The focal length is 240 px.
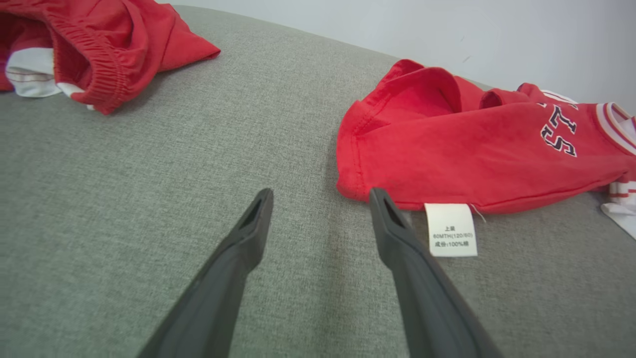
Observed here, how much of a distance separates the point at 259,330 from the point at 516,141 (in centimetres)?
21.8

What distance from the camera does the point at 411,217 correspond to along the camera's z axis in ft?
0.500

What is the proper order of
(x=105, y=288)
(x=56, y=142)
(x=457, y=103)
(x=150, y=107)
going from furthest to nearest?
1. (x=457, y=103)
2. (x=150, y=107)
3. (x=56, y=142)
4. (x=105, y=288)

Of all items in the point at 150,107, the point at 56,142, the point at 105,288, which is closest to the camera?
the point at 105,288

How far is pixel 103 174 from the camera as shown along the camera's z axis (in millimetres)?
134

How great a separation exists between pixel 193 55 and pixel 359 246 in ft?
0.671

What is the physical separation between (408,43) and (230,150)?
0.530 meters

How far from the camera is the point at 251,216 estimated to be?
0.288ft

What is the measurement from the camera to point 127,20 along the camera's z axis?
170 millimetres

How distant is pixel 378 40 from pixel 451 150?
0.463m

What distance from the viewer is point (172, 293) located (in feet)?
0.367

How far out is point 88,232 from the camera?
0.117 m

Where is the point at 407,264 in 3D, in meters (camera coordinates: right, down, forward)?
(0.026, 0.026, 0.069)

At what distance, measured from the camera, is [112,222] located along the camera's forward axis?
0.399 ft

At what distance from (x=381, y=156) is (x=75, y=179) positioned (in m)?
0.178

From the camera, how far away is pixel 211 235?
0.127 metres

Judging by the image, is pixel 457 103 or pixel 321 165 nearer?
pixel 321 165

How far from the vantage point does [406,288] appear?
6.7cm

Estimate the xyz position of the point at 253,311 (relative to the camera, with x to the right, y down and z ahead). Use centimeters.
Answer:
(-3.0, 6.6, 11.4)

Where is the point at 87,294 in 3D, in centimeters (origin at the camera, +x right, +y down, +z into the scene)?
(-10.4, 5.6, 10.5)

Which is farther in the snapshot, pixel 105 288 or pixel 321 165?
pixel 321 165

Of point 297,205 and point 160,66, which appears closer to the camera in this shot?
point 297,205

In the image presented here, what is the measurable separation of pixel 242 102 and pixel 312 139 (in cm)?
6.4
